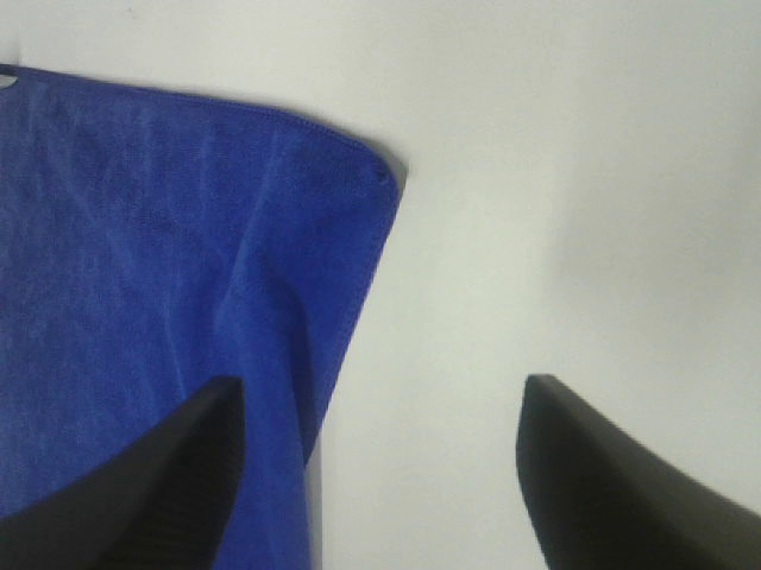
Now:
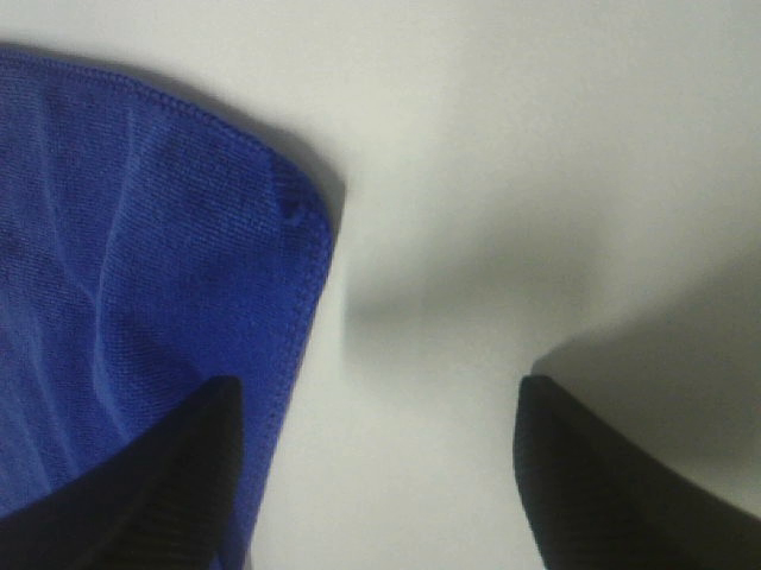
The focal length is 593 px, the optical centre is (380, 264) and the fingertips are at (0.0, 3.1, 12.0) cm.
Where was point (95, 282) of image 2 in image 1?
[230, 243]
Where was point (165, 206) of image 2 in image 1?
[297, 184]
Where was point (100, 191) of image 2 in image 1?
[242, 183]
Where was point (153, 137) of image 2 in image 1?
[291, 145]
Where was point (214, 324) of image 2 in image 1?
[316, 261]
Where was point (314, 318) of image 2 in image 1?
[382, 252]
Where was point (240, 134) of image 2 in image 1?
[349, 140]
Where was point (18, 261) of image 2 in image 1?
[170, 235]
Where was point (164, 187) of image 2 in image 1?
[298, 173]
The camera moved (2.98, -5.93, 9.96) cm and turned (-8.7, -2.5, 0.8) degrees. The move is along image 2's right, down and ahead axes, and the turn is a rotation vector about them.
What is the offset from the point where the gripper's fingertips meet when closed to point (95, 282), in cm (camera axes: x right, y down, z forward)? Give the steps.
In image 1: (230, 243)
Lens distortion: small
Corrected for the turn = (230, 243) rotated by (8.7, 2.5, -0.8) degrees = (254, 154)
Shift in x = 254 − 95 = 159 px
Pixels from centre = 254 − 380 = -126 px
Depth = (focal length × move right − pixels from centre × move ahead) / shift = (593 × 2.98 − (-126) × 9.96) / 159 = (1767.14 − (-1254.96)) / 159 = 3022.1 / 159 = 19.0 cm
Right of the camera = (x − centre x) × depth / focal length = (95 − 380) × 19.0 / 593 = -9.1 cm
Down from the camera = (y − centre y) × depth / focal length = (282 − 264) × 19.0 / 593 = 0.6 cm
Offset = (right, down, depth) − fingertips = (-9.1, 0.6, 19.0) − (0.0, 3.1, 12.0) = (-9.1, -2.5, 7.0) cm
Between the fingers? no
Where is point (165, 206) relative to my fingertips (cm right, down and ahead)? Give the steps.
In image 1: (297, 184)
Lens distortion: small
Corrected for the turn = (297, 184) rotated by (8.7, 2.5, -0.8) degrees = (319, 91)
Shift in x = 319 − 165 = 154 px
Pixels from centre = 319 − 380 = -61 px
Depth = (focal length × move right − pixels from centre × move ahead) / shift = (593 × 2.98 − (-61) × 9.96) / 154 = (1767.14 − (-607.56)) / 154 = 2374.7 / 154 = 15.4 cm
Right of the camera = (x − centre x) × depth / focal length = (165 − 380) × 15.4 / 593 = -5.6 cm
Down from the camera = (y − centre y) × depth / focal length = (206 − 264) × 15.4 / 593 = -1.5 cm
Offset = (right, down, depth) − fingertips = (-5.6, -1.5, 15.4) − (0.0, 3.1, 12.0) = (-5.6, -4.6, 3.4) cm
Between the fingers? no
